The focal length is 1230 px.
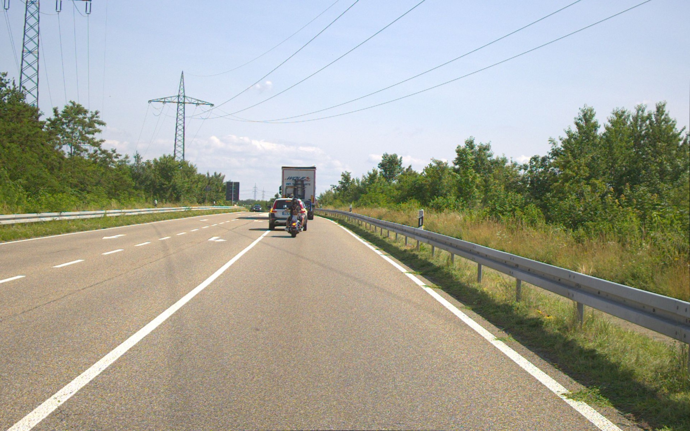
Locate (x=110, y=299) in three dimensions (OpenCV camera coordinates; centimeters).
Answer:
(-333, 126, 1770)

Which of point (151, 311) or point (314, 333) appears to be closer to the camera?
point (314, 333)

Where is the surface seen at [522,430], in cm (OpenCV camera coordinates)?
(119, 144, 815)

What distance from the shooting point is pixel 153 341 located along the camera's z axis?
501 inches

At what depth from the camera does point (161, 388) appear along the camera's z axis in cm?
962

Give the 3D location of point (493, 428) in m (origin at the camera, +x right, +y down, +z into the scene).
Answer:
(1.00, 1.44, 8.20)

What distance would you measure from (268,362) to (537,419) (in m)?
3.38

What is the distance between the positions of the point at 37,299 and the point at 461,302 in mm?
6184

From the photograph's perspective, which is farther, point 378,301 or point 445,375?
point 378,301

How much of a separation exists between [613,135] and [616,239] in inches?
1804

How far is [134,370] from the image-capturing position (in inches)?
417

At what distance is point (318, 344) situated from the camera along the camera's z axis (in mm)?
12738

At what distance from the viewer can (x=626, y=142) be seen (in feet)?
226

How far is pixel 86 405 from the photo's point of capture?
8792 millimetres

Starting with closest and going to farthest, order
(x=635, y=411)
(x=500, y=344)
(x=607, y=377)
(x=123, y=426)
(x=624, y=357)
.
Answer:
(x=123, y=426)
(x=635, y=411)
(x=607, y=377)
(x=624, y=357)
(x=500, y=344)

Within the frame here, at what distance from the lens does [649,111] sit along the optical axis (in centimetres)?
7370

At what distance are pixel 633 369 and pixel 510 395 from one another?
1.56 m

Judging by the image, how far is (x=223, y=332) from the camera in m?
13.7

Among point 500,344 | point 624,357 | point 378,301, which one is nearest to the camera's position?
point 624,357

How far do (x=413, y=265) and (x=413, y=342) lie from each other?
1434 cm

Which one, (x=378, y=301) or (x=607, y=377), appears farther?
(x=378, y=301)

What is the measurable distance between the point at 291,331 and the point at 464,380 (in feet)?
12.8

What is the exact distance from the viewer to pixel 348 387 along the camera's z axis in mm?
9836
